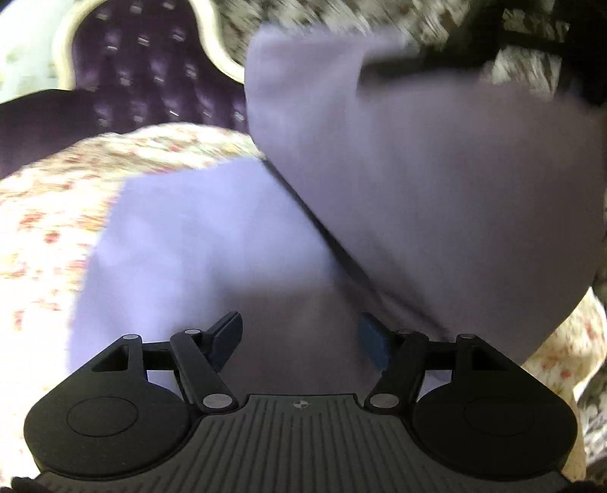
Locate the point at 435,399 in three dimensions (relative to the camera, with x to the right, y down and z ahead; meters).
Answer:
(0.033, 0.036, 0.057)

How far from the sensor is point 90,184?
1.003ft

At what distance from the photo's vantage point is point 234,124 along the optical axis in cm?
66.0

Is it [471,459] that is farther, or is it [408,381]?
[408,381]

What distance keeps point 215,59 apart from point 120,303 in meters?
0.700

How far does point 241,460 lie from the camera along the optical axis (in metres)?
0.042

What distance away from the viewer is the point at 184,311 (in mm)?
188

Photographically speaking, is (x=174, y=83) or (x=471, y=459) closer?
(x=471, y=459)

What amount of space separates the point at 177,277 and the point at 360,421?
0.626 feet

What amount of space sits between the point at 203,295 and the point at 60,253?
187 millimetres

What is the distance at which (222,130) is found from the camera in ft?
2.049

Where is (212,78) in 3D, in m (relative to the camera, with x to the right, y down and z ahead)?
(-0.229, -0.455, 0.615)

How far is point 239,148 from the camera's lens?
556 millimetres

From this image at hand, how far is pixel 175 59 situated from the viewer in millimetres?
569

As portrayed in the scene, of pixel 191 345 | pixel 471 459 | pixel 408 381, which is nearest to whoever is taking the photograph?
pixel 471 459

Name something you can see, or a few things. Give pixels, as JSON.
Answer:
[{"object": "floral bedspread", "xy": [46, 212]}]

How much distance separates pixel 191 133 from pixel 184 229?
0.459 metres

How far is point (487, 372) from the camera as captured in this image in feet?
0.207
